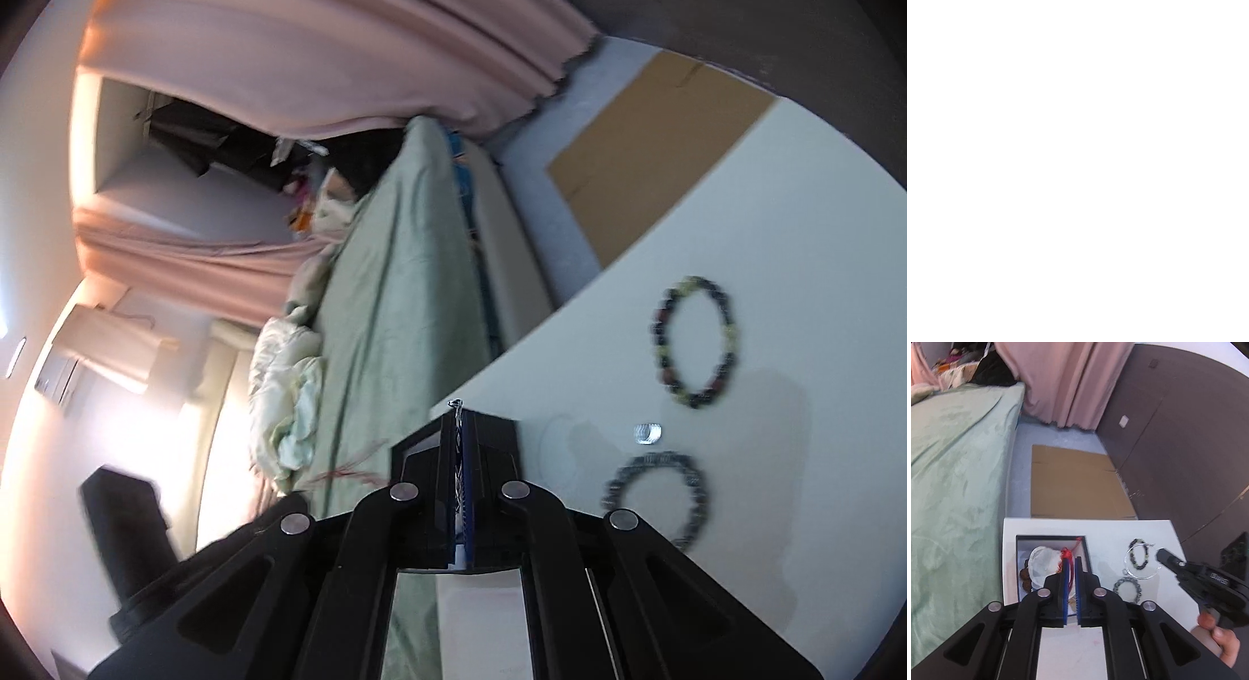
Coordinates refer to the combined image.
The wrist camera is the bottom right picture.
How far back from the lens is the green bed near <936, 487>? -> approximately 25.7 cm
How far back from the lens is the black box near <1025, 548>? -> approximately 22.4 cm
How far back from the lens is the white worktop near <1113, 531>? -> approximately 34.5 cm
